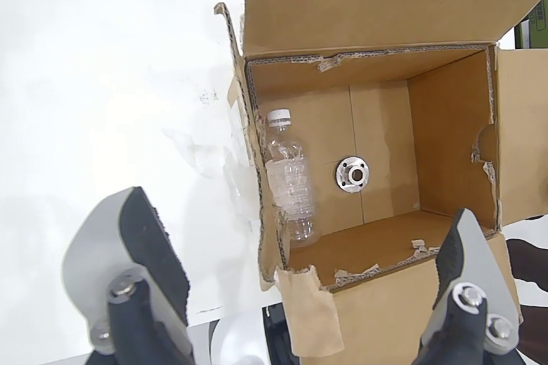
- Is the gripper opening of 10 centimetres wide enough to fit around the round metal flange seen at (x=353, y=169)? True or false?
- true
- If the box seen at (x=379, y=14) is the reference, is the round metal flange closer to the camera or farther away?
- farther
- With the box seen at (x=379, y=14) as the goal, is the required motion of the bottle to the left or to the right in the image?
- right
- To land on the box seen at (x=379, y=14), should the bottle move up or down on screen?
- up
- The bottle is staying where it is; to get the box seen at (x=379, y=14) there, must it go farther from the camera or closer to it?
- farther
